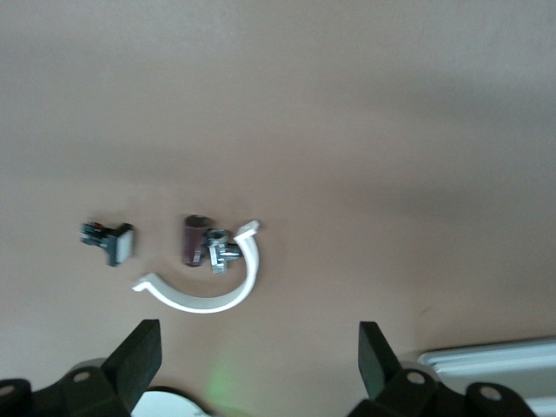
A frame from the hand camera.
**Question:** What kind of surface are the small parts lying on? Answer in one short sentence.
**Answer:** They are lying on a plain, smooth, light beige-grey surface.

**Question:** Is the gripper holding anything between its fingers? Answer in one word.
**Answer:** No

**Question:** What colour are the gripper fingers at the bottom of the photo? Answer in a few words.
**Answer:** They are black.

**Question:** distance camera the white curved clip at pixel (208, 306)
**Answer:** Approx. 18.5 inches

